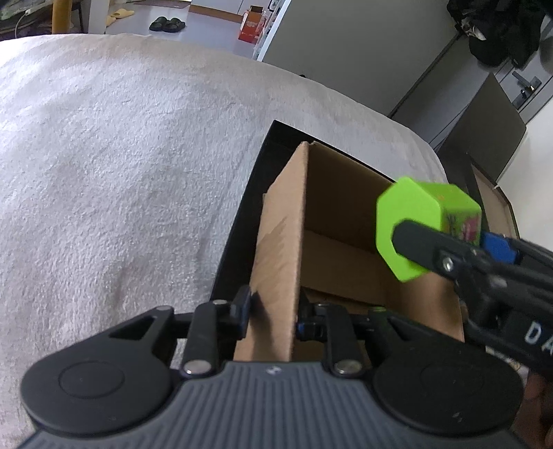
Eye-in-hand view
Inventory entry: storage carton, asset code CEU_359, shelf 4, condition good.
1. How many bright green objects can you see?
Just one
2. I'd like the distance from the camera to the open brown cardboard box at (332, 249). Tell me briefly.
Estimated at 23.6 centimetres.
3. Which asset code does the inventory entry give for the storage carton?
The storage carton's asset code is CEU_359.
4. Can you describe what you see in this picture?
A black gripper reaches toward an open brown cardboard box on a light grey surface, with a bright green object and a dark grey arm-like part on the right.
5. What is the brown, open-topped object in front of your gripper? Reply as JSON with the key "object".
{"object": "cardboard box"}
